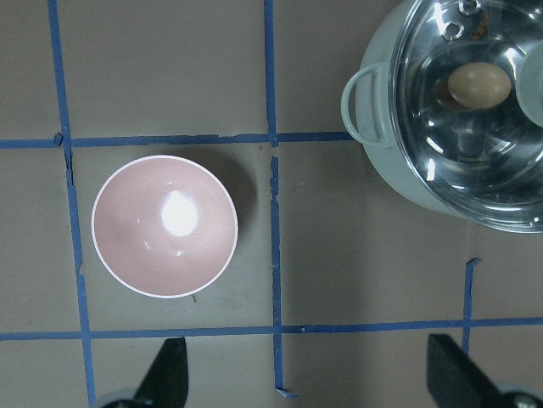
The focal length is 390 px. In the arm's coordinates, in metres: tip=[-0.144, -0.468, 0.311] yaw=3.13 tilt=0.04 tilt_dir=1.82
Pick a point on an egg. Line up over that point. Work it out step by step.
Egg: pixel (479, 85)
Spot straight below the gripper: (281, 215)
Error right in the picture ≈ 0.150 m
Error up in the picture ≈ 0.128 m
Picture right, in the arm's axes = (cos(yaw), sin(yaw)) = (cos(3.13), sin(3.13)) = (-1.000, 0.012)
Picture up, in the arm's axes = (-sin(yaw), cos(yaw)) = (-0.012, -1.000)
Move = error right · picture right + error up · picture up = 0.150 · (-1.000, 0.012) + 0.128 · (-0.012, -1.000) = (-0.152, -0.126) m
New position = tip + move = (-0.144, -0.468) + (-0.152, -0.126) = (-0.296, -0.594) m
Length of the move = √((-0.152)² + (-0.126)²) = 0.197 m
Lined up to begin with (within 0.02 m)? 0.197 ≥ 0.02, so no
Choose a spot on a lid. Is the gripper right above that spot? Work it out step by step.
Lid: pixel (467, 108)
Spot straight below the gripper: (281, 215)
Error right in the picture ≈ 0.156 m
Error up in the picture ≈ 0.114 m
Picture right, in the arm's axes = (cos(yaw), sin(yaw)) = (cos(3.13), sin(3.13)) = (-1.000, 0.012)
Picture up, in the arm's axes = (-sin(yaw), cos(yaw)) = (-0.012, -1.000)
Move = error right · picture right + error up · picture up = 0.156 · (-1.000, 0.012) + 0.114 · (-0.012, -1.000) = (-0.157, -0.112) m
New position = tip + move = (-0.144, -0.468) + (-0.157, -0.112) = (-0.301, -0.580) m
Length of the move = √((-0.157)² + (-0.112)²) = 0.193 m
Lined up (within 0.02 m)? 0.193 ≥ 0.02, so no
